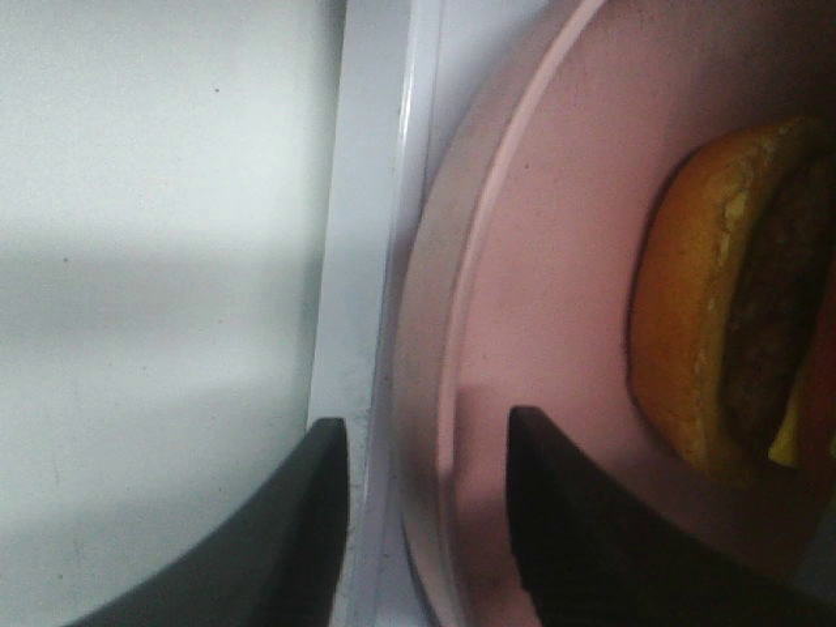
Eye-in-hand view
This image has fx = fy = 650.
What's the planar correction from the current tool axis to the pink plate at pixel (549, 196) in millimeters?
right: 29 and up: 41
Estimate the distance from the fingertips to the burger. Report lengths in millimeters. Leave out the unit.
97
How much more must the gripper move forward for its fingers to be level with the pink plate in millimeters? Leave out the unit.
66
